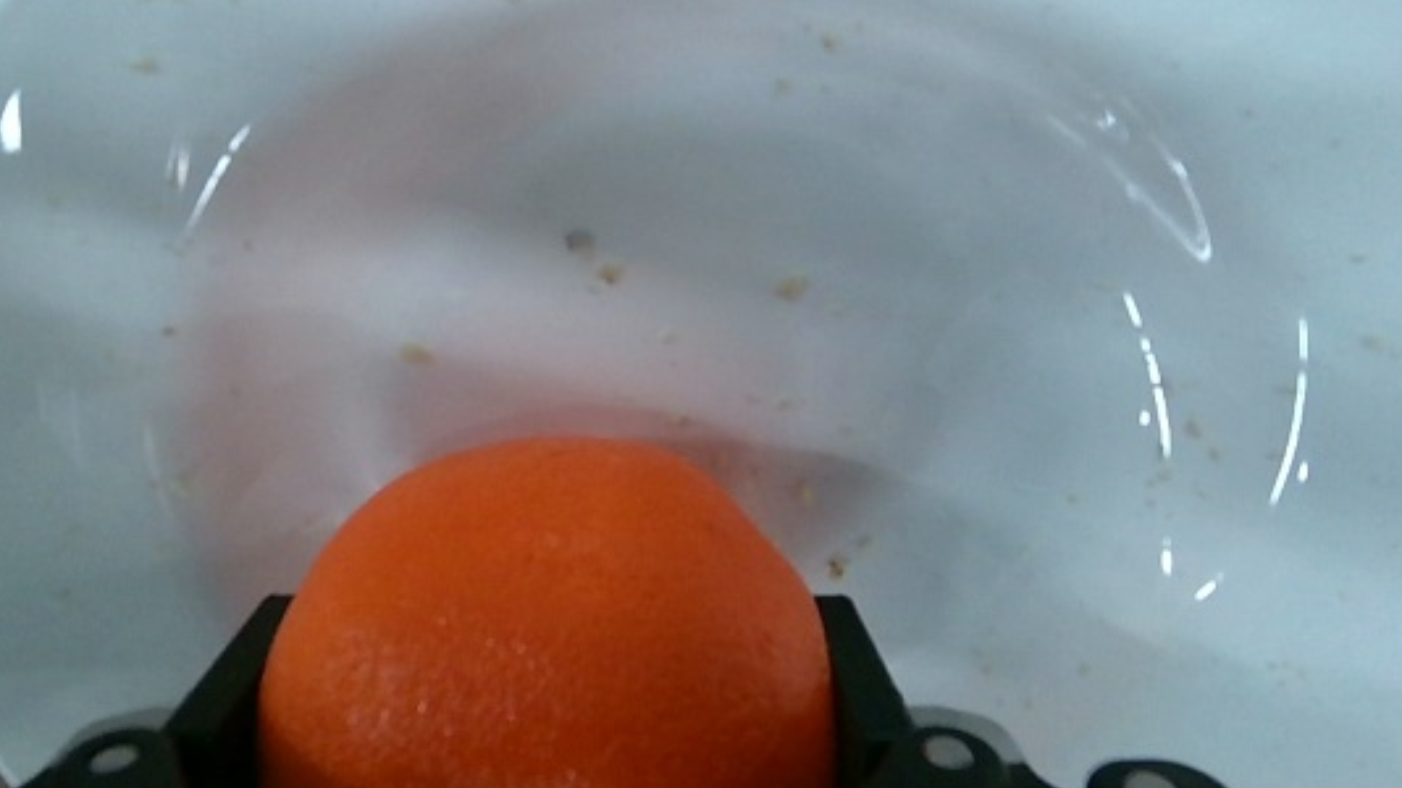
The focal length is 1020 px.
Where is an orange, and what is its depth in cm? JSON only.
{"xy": [547, 657], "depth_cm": 11.2}
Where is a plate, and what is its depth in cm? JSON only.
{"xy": [862, 64], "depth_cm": 13.8}
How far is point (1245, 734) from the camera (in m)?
0.16
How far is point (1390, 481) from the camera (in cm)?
14.7
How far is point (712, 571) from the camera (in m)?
0.12
